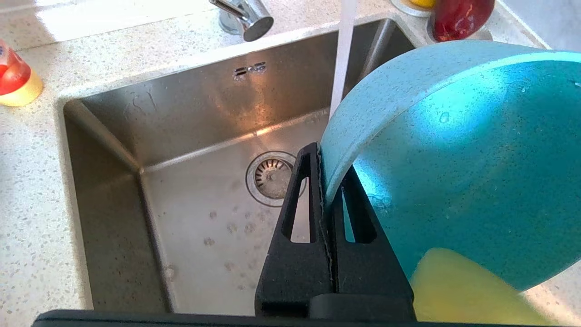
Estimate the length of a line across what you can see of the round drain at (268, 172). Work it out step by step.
True size ≈ 10.9 cm
Edge pixels: (260, 202), (275, 151)
Size in pixels = √((275 - 260)² + (202 - 151)²) = 53 px
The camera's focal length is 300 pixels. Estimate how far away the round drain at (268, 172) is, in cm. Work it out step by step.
Distance from the camera = focal length · true size / size in pixels = 300 · 10.9 / 53 = 61.7 cm
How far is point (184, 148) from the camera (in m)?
0.559
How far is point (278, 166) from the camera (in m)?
0.586
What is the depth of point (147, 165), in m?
0.555
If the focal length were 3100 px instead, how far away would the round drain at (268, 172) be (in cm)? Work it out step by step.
Distance from the camera = focal length · true size / size in pixels = 3100 · 10.9 / 53 = 637.5 cm
